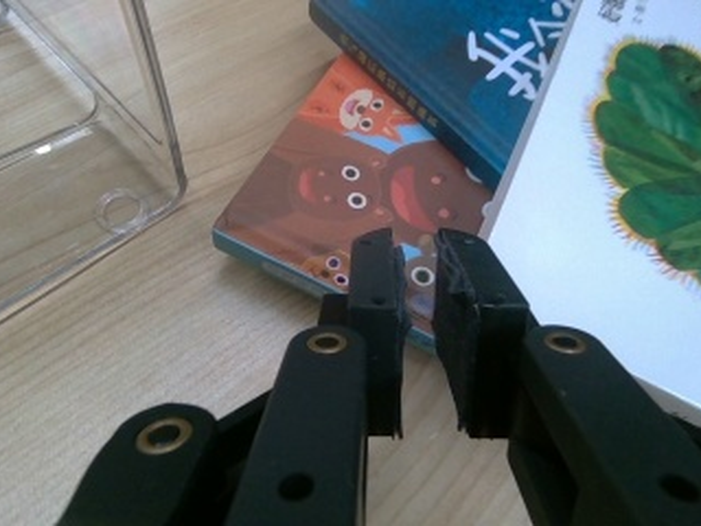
> What depth does the camera see pixel (445, 417) at in cm?
13.5
> What depth does the camera see pixel (399, 132) at in cm?
15.3
> What depth does the camera see the rack located at (25, 165) at in cm?
15.2
